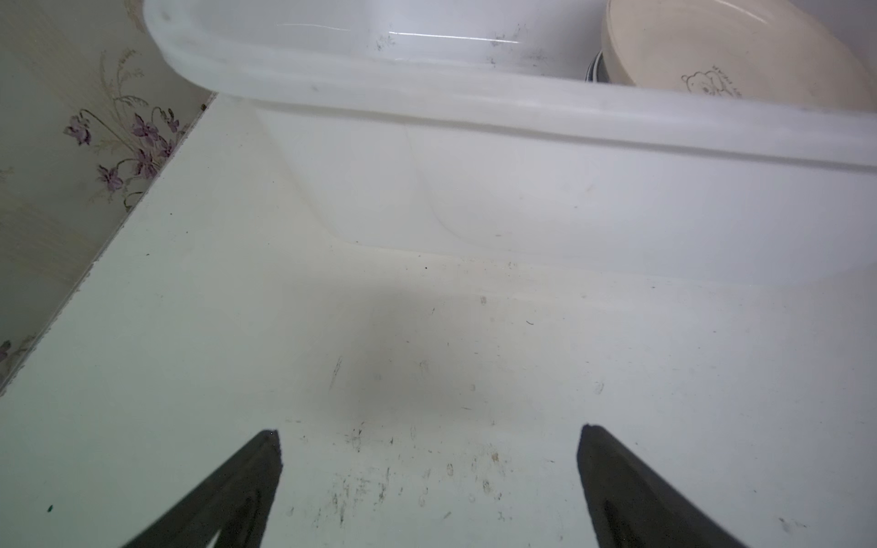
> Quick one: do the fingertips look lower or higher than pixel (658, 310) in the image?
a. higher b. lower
b.
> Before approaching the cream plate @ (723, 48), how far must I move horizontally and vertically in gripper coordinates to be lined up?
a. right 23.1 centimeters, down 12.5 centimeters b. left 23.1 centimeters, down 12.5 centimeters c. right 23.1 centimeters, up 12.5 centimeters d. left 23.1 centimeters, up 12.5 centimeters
c.
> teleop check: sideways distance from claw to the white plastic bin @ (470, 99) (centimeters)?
Right 1.1 centimeters.
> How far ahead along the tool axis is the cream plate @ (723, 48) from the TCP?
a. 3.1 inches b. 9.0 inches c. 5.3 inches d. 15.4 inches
b.
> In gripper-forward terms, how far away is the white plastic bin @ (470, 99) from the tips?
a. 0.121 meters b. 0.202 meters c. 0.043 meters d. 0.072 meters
c.
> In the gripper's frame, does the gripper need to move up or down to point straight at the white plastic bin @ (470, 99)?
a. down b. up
b.
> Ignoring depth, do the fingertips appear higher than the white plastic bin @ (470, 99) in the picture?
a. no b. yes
a.
